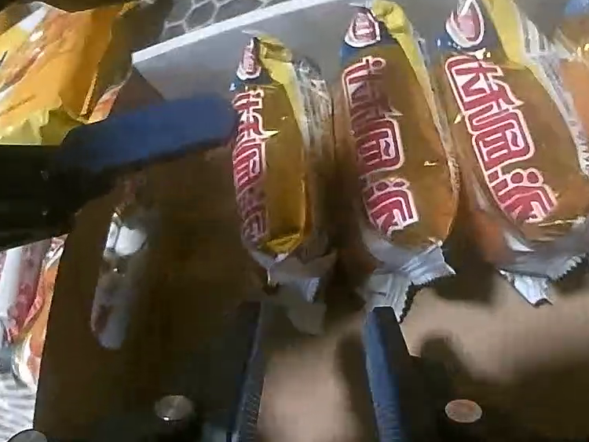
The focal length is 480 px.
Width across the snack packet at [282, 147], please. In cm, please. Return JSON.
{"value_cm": 3.0}
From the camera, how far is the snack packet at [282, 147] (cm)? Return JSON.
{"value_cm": 14.2}
